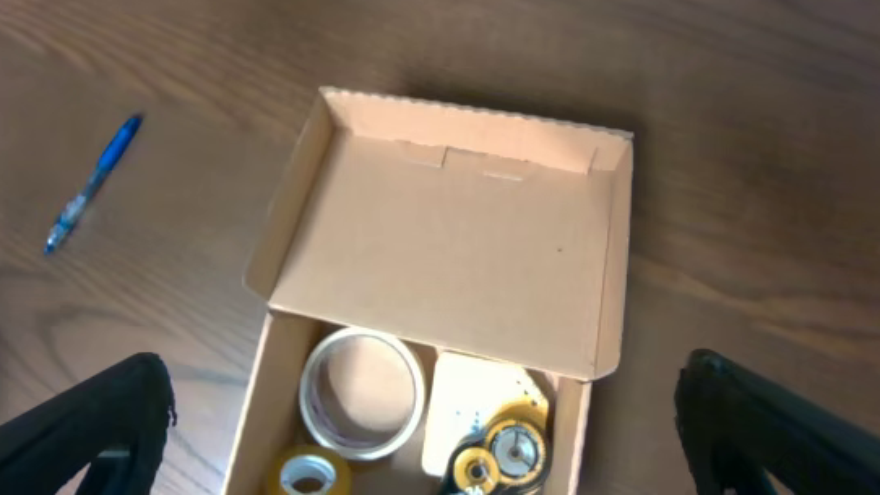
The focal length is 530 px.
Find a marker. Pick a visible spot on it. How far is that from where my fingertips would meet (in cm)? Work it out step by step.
Where the fingertips would meet: at (417, 393), depth ≈ 9.5 cm
Marker: at (69, 218), depth ≈ 45.6 cm
Ahead = object depth − fingertip depth = 45.6 − 9.5 = 36.1 cm
Right of the fingertips ≈ -30.5 cm
Down from the fingertips ≈ -1.9 cm
Total distance = √(ahead² + right² + down²) = √(36.1² + (-30.5)² + (-1.9)²) = 47.3 cm
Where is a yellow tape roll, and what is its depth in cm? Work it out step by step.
Pixel: (310, 469)
Edge pixels: (271, 469), (349, 469)
Size in pixels = 349 − 271 = 78 px
Real size ≈ 5.1 cm
Depth = focal length × real size / size in pixels = 530 × 5.1 / 78 = 34.7 cm
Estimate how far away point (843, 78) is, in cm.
39.0
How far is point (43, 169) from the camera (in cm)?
47.9
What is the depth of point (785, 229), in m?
0.374
